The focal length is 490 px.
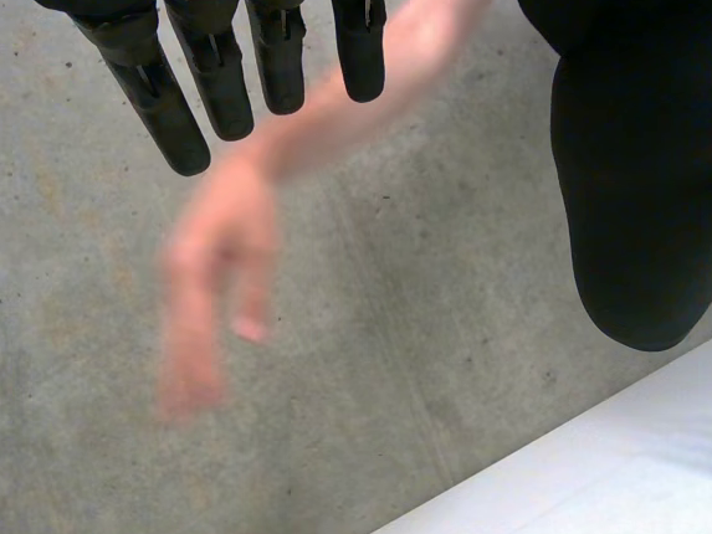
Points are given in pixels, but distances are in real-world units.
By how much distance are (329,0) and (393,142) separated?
0.247 meters

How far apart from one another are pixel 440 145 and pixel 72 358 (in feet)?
1.950

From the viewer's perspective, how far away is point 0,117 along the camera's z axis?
0.638m

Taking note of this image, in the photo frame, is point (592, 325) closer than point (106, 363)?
No

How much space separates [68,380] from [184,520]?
0.227m

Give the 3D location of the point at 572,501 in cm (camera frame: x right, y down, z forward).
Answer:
(23.8, 25.8, 52.6)

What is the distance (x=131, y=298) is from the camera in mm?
640

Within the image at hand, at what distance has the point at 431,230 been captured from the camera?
742 millimetres

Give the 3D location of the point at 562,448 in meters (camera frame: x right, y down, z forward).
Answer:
(0.285, 0.251, 0.660)

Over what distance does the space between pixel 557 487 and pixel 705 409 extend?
8.72 inches

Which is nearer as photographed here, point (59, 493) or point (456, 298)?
point (59, 493)

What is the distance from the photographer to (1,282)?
61.2cm

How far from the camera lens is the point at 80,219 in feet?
2.103

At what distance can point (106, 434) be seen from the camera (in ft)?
2.008

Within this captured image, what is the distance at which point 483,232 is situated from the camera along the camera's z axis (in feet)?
2.496

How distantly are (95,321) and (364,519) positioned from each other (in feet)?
1.452

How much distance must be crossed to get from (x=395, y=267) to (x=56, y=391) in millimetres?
468

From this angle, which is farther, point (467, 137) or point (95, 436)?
point (467, 137)

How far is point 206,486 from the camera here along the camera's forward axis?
0.628 metres

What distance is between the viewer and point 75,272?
2.070ft

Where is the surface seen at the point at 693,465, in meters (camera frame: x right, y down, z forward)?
(0.354, 0.208, 0.495)
